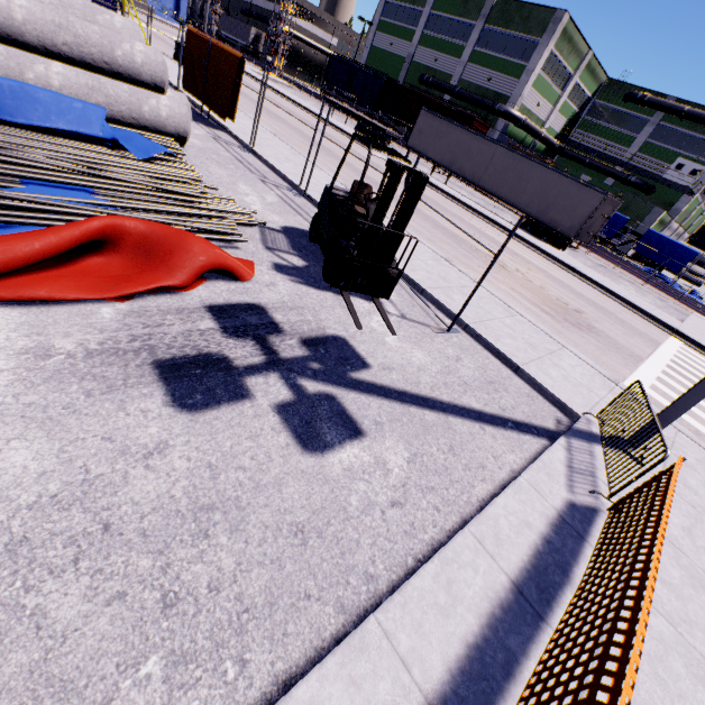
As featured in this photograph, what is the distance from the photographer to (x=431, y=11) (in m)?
41.3

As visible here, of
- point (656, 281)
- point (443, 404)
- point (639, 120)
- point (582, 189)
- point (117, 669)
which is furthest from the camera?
point (639, 120)

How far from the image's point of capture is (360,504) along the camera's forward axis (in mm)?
3230

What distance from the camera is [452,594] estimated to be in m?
2.76

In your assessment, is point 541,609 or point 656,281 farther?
point 656,281

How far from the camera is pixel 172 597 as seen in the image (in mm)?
2229

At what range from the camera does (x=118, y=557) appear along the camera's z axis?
7.49 ft

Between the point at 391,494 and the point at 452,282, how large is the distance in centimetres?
645

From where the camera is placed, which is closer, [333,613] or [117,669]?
[117,669]

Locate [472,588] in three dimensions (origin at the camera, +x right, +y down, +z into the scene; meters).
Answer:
(0.95, 1.88, 2.85)

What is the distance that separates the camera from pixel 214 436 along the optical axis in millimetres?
3208

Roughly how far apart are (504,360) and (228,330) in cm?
488

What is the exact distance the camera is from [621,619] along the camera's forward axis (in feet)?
7.20

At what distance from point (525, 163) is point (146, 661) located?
88.9 ft

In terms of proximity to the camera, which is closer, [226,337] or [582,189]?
[226,337]

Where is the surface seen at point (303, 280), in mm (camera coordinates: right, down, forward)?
(-841, -1243, 6175)

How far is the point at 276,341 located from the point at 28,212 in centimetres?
334

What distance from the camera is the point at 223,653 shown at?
2119 millimetres

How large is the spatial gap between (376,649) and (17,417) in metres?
3.05

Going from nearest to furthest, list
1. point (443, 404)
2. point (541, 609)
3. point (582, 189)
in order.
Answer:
point (541, 609) → point (443, 404) → point (582, 189)

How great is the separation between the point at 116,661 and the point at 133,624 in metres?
0.17

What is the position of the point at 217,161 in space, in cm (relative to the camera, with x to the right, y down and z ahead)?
(-360, -509, 957)

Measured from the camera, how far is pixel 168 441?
3.01m
